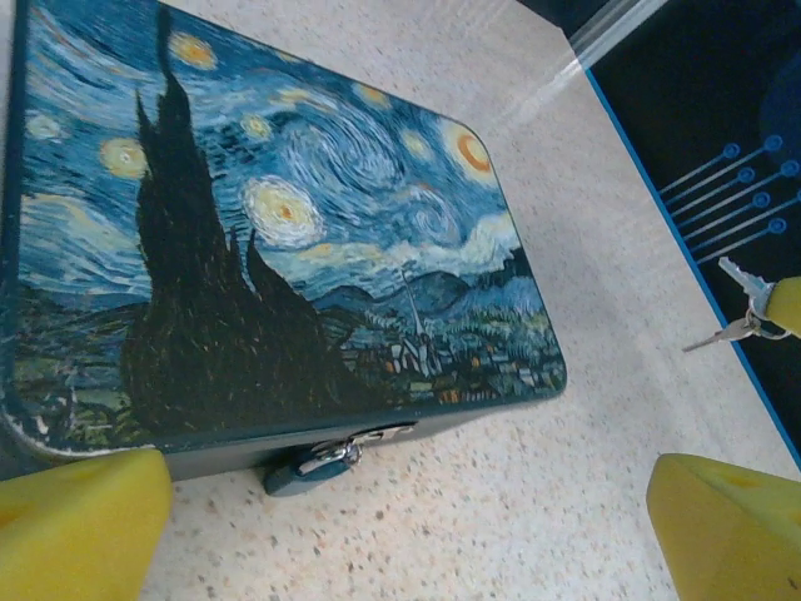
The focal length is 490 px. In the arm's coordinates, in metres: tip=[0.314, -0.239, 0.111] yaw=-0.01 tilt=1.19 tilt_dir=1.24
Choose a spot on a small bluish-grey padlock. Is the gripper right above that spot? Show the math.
Small bluish-grey padlock: at (306, 466)
Going straight down, the gripper lands at: (220, 540)
Gap right in the picture: about 0.010 m
Gap up in the picture: about 0.018 m
Picture right, in the arm's axes = (cos(yaw), sin(yaw)) = (cos(-0.01), sin(-0.01)) = (1.000, -0.010)
Picture up, in the arm's axes = (-sin(yaw), cos(yaw)) = (0.010, 1.000)
Move = gap right * picture right + gap up * picture up = 0.010 * (1.000, -0.010) + 0.018 * (0.010, 1.000) = (0.010, 0.018) m
Goal = tip + move = (0.314, -0.239) + (0.010, 0.018) = (0.324, -0.221) m
Distance to move = sqrt(0.010^2 + 0.018^2) = 0.021 m
Lined up (within 0.02 m)? 0.021 >= 0.02, so no
